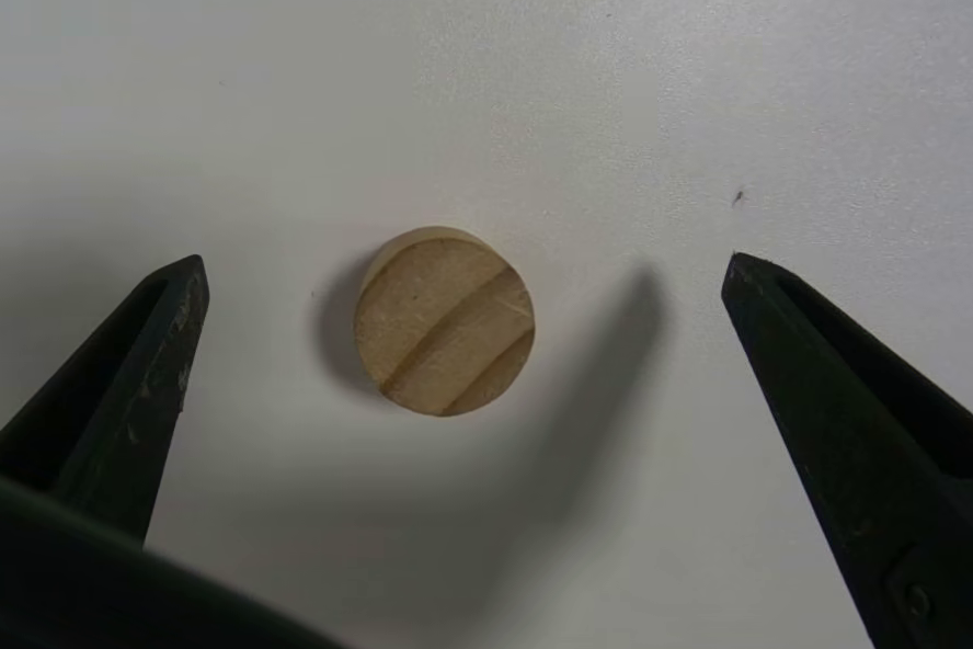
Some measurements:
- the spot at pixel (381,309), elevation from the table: 0.022 metres.
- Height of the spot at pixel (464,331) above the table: 0.022 metres.
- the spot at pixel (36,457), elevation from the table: 0.069 metres.
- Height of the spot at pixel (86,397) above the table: 0.060 metres.
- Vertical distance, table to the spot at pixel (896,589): 0.071 metres.
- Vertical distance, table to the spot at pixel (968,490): 0.076 metres.
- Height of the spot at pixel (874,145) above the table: 0.000 metres.
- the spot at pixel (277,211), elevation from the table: 0.000 metres.
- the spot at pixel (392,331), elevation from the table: 0.022 metres.
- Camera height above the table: 0.142 metres.
